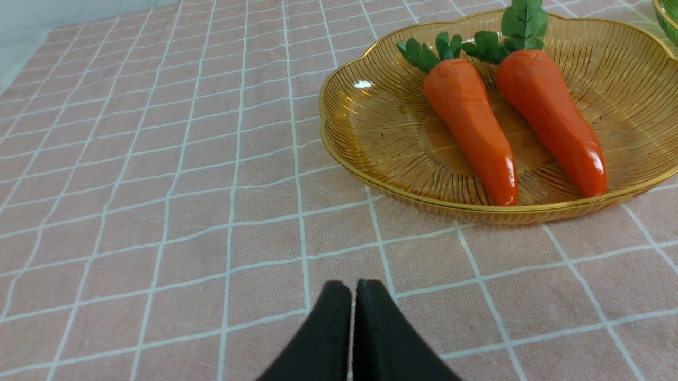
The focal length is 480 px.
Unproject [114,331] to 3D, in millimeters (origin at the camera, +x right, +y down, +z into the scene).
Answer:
(-127, 76, 271)

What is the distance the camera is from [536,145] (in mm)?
324

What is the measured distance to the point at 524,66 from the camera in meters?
0.332

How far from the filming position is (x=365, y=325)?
9.4 centimetres

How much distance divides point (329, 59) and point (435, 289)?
0.289 meters

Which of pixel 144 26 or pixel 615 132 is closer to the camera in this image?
pixel 615 132

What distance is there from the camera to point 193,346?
0.838 ft

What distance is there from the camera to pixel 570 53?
1.222ft

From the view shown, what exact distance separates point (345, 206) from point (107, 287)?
15.6 cm

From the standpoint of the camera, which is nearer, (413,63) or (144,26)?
(413,63)

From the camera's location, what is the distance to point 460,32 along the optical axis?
0.397m

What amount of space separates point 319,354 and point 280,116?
0.344 metres

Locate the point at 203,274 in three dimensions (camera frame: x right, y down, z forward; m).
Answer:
(-0.084, 0.048, 0.291)

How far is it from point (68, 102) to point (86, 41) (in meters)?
0.165

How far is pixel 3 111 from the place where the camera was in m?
0.499

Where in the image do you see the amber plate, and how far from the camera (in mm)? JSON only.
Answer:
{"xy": [371, 137], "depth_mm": 356}

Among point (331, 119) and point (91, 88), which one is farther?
point (91, 88)

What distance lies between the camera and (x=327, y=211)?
1.032 feet
